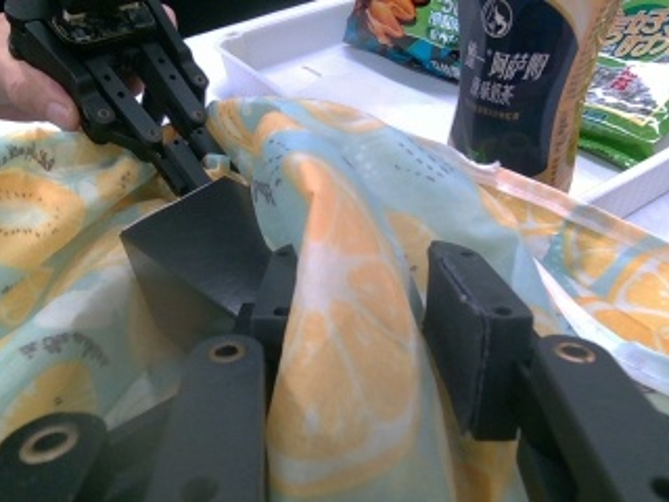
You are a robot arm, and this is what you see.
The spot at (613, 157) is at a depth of two hundred forty-six millimetres.
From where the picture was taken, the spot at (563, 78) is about one hundred sixty-five millimetres away.
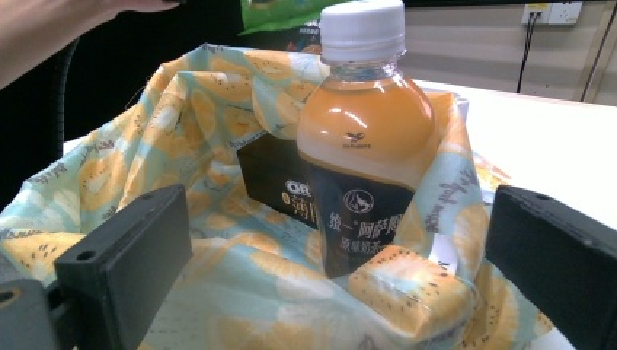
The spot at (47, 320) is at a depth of forty-six millimetres.
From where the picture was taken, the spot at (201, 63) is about two hundred thirty-eight millimetres away.
